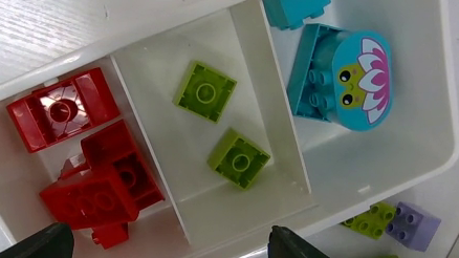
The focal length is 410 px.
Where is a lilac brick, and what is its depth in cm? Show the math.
Position in the image: (414, 227)
Opposite edges: (403, 245), (421, 209)
Apparent size = sqrt((421 - 403)^2 + (245 - 209)^2) = 40 px
Real size ≈ 3.4 cm
Distance = focal length * real size / apparent size = 410 * 3.4 / 40 = 34.9 cm
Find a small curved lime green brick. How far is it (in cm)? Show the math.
Position in the image: (204, 92)
Opposite edges: (194, 112), (215, 70)
Apparent size = sqrt((215 - 194)^2 + (112 - 70)^2) = 47 px
Real size ≈ 3.1 cm
Distance = focal length * real size / apparent size = 410 * 3.1 / 47 = 27.0 cm
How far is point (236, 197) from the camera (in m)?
0.301
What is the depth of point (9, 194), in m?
0.228
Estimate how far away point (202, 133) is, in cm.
30.7
